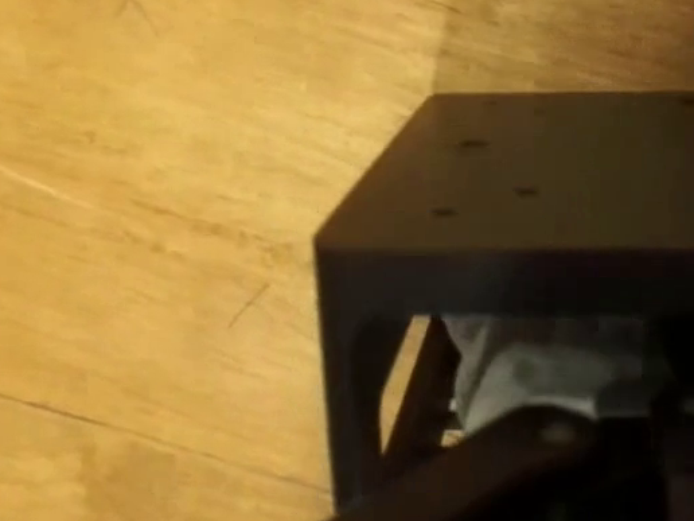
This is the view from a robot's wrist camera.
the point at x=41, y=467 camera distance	13 inches
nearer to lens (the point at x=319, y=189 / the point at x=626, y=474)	the point at x=626, y=474
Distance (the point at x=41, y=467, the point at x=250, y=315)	3 inches
